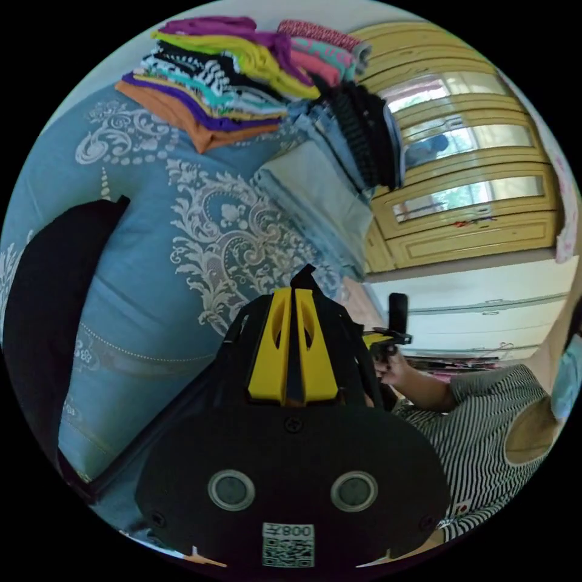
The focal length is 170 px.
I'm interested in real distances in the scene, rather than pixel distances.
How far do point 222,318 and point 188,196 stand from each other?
33.9 centimetres

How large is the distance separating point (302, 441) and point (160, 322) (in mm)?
400

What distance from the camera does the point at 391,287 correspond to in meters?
2.551

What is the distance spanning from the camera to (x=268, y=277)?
1.689ft

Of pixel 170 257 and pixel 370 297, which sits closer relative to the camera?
pixel 170 257

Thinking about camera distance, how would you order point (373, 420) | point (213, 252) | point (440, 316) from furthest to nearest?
point (440, 316), point (213, 252), point (373, 420)

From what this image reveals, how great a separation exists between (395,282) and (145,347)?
114.89 inches

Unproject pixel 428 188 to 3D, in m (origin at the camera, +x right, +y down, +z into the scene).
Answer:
(1.446, -1.148, 1.260)

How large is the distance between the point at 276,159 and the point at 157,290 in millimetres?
537

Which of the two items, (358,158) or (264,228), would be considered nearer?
(264,228)

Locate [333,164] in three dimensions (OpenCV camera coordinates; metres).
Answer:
(0.221, -0.732, 0.769)

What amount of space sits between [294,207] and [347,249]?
0.273 meters

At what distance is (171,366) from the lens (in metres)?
0.311

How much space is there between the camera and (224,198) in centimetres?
42.8

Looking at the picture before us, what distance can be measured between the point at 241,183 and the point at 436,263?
104.93 inches

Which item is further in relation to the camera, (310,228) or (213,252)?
(310,228)

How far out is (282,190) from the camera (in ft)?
1.650

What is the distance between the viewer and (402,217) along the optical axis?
1.698 m

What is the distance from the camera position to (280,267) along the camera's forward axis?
21.58 inches

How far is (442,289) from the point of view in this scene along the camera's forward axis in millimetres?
2030

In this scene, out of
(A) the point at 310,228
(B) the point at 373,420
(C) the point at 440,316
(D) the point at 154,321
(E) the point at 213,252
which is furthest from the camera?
(C) the point at 440,316

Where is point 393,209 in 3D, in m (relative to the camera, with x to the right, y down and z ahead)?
(1.181, -1.031, 1.677)

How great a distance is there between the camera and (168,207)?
32.2cm
